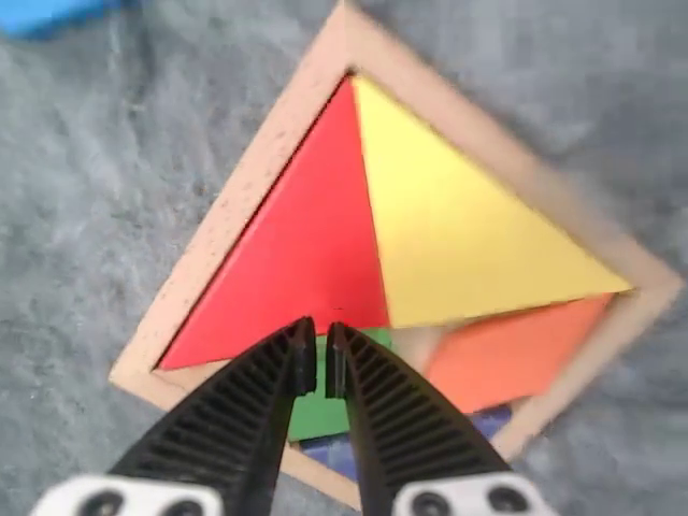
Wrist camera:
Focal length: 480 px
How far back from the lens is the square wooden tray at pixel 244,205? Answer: 13.4 centimetres
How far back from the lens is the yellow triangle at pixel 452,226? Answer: 13.5 centimetres
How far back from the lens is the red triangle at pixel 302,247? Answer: 13.6 centimetres
